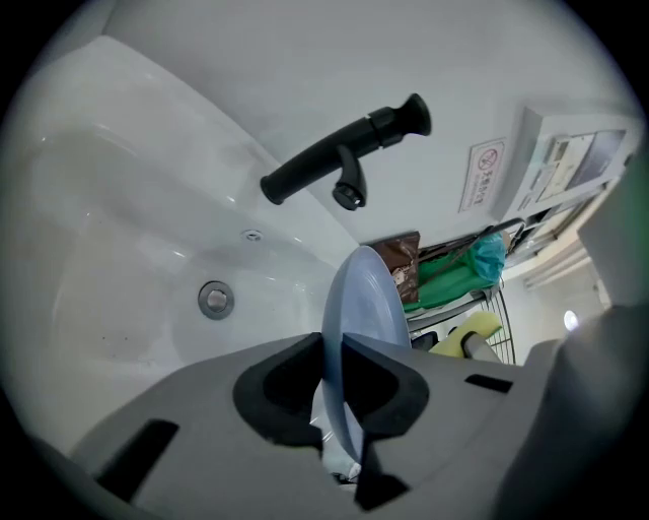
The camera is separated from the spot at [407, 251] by 49.4 cm.
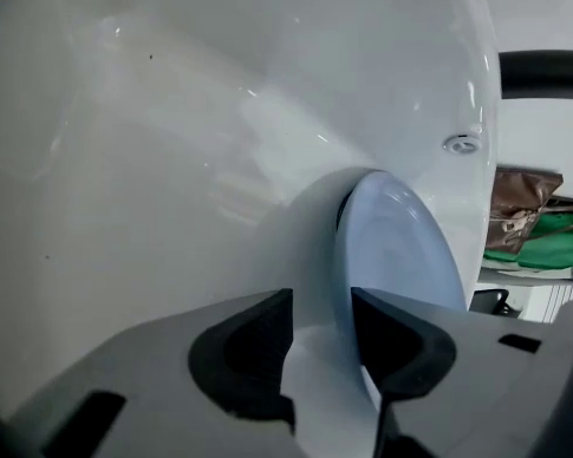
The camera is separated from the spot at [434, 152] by 11.1 cm.
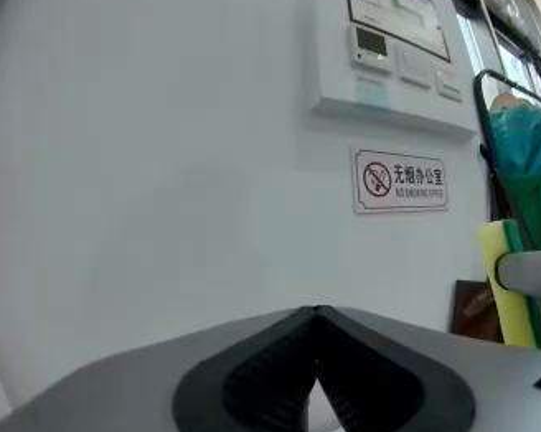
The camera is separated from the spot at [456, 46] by 44.7 cm.
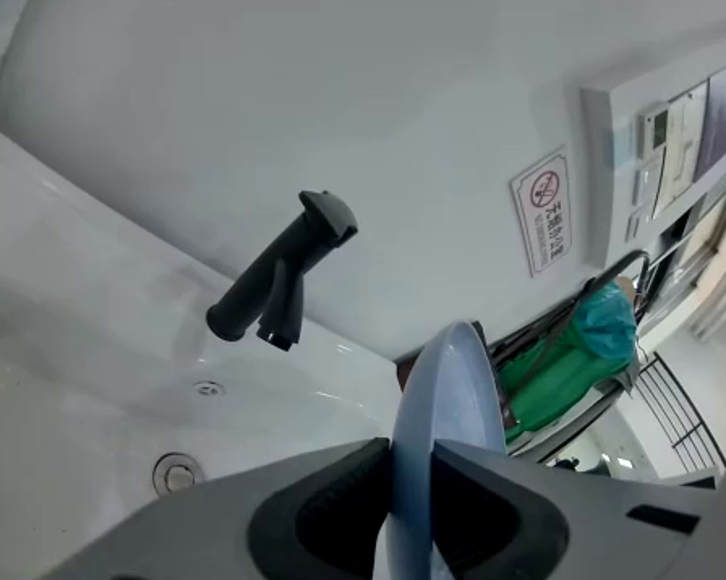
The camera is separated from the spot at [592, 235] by 40.2 cm.
